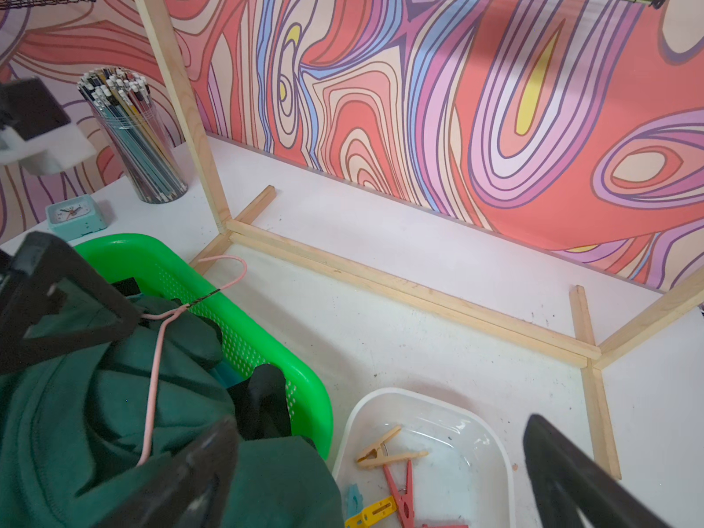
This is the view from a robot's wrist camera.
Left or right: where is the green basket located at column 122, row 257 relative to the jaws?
left

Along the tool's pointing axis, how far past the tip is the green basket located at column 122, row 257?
about 10.8 in

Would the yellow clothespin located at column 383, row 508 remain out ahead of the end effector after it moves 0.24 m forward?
nope

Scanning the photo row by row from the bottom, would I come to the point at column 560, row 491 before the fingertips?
yep

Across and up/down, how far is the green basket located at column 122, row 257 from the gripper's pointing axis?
13.3 in left and 2.9 in down

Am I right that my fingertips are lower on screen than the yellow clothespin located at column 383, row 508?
nope

